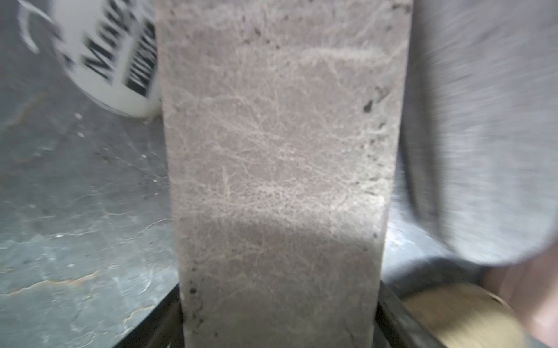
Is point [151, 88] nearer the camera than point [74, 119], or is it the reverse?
point [151, 88]
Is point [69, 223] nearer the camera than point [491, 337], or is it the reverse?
point [491, 337]
